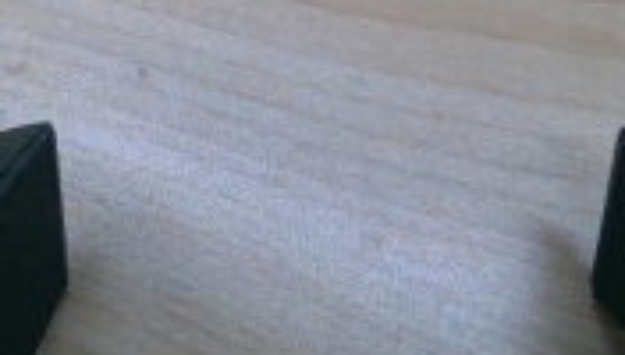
Work out how far pixel (516, 97) is from pixel (438, 186).
1: 40 mm 2: 20 mm
=> 2
What distance separates pixel (79, 250) from the camera?
1: 184 mm 2: 105 mm
=> 2
Is pixel (438, 186) less than 50 mm from the camera?
1: Yes 2: No
=> 2
